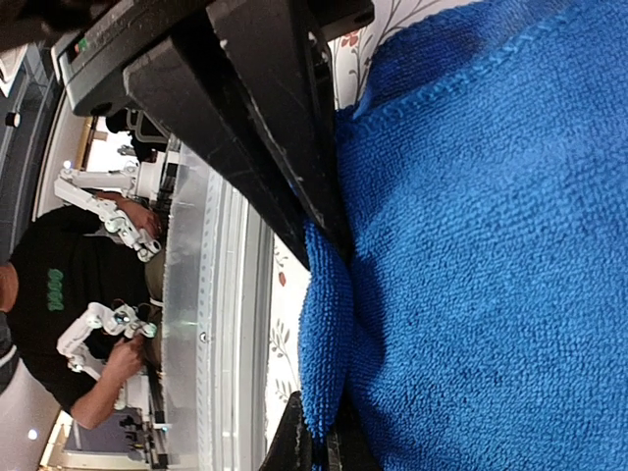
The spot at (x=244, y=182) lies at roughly 85mm from the camera.
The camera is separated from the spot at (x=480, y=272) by 61mm.
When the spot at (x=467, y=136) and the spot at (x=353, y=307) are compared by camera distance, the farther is the spot at (x=353, y=307).
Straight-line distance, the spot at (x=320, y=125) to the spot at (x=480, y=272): 51mm.
